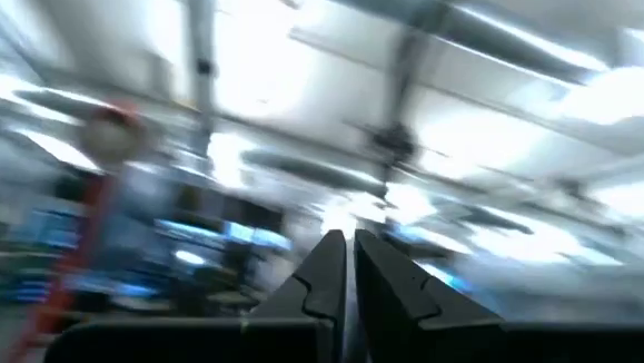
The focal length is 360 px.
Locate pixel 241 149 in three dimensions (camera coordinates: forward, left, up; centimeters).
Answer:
(328.0, 73.5, 28.9)

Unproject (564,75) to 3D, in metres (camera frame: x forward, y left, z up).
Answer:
(1.914, -1.282, 0.562)

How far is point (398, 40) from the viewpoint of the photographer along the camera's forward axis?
6.619 feet

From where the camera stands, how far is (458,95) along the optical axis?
7.666 ft

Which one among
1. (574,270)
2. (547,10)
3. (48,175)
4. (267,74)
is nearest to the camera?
(547,10)

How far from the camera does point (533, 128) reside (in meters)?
2.498

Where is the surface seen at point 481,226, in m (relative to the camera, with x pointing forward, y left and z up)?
(3.560, -1.556, -0.442)

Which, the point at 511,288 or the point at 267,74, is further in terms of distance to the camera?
the point at 511,288

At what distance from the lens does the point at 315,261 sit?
82 millimetres

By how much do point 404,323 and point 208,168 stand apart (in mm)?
3552

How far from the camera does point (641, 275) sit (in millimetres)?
3618

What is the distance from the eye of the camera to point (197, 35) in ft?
7.047

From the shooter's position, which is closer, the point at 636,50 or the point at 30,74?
the point at 636,50

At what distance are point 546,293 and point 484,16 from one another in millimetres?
3135

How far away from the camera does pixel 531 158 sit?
2.798m

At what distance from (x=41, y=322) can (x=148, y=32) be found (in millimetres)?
2129

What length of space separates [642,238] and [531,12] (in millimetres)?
2975

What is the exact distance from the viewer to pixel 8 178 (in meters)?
3.141

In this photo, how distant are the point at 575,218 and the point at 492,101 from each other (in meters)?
1.885

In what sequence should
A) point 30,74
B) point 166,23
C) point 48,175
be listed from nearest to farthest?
1. point 166,23
2. point 30,74
3. point 48,175

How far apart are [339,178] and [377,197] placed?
1.367 feet

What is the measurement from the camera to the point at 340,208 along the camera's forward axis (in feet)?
11.331

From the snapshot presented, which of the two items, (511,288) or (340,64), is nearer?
(340,64)
